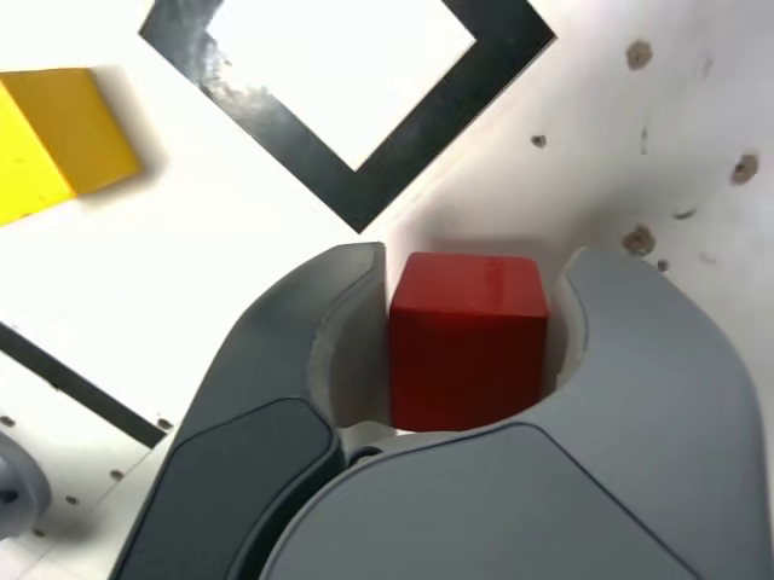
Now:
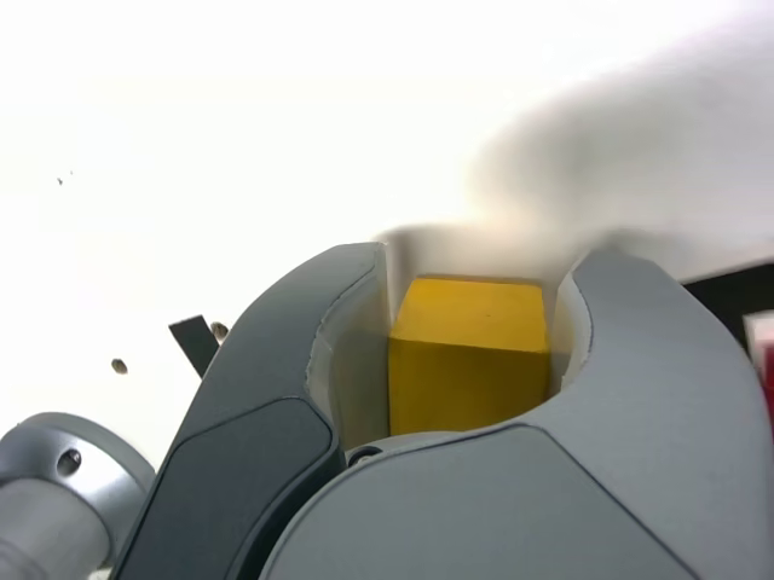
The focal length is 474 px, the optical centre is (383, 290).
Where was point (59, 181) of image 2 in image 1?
out of view
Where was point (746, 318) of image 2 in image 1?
[205, 29]
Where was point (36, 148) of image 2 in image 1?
out of view
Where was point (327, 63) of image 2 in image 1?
out of view
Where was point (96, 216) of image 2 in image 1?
out of view
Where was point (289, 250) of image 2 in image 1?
out of view
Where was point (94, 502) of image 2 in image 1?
out of view
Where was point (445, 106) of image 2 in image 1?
out of view
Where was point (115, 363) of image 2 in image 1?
out of view
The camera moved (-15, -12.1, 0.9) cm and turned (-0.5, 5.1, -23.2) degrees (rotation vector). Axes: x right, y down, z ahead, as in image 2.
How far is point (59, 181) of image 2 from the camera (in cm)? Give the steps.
Same point in image 1: out of view, so can't triangulate
Depth by eye ≈ 19.1 cm
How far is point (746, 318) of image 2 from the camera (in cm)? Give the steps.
Same point in image 1: (205, 29)
Lens distortion: small
Without the rotation = (205, 29) rotated by (0.5, -5.1, 23.2) degrees = (279, -43)
Disparity in x = 279 − 746 = -467 px
Pixels from centre = 279 − 383 = -104 px
Depth = (focal length × move right − pixels from centre × move ahead) ÷ disparity = (474 × (-15) − (-104) × 0.9) ÷ (-467) = (-7110 − (-93.6)) ÷ (-467) = -7016.4 ÷ (-467) = 15.0 cm
